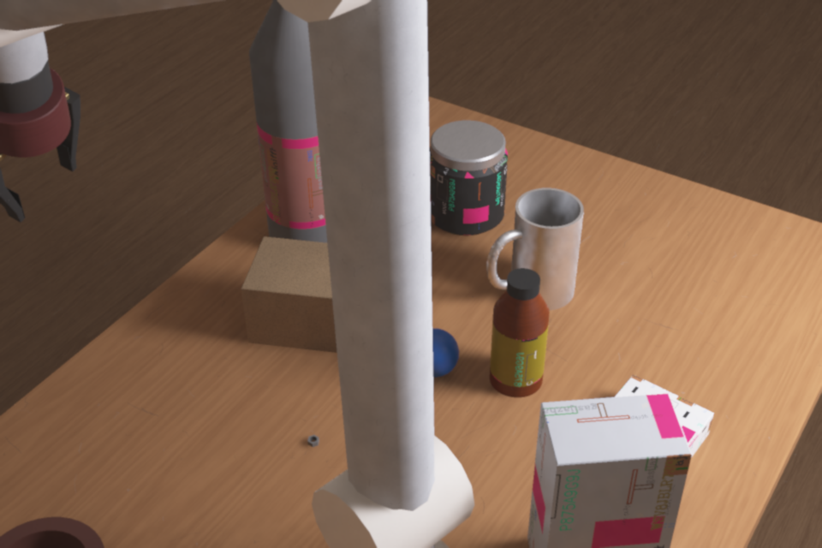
The mug at (544, 243) from the box at (289, 295), distance (cm)? A rough figure will do. Don't use digits.
Answer:
Twenty-six centimetres.
Given the box at (289, 295) and the spot at (52, 521), return the one farther from the camera.
Answer:
The box at (289, 295).
Tell me how far into the scene the bottle at (519, 336) sits, measured from the camera. Measure in cm. A rough figure will do. Don't use digits.
Answer:
One hundred three centimetres.
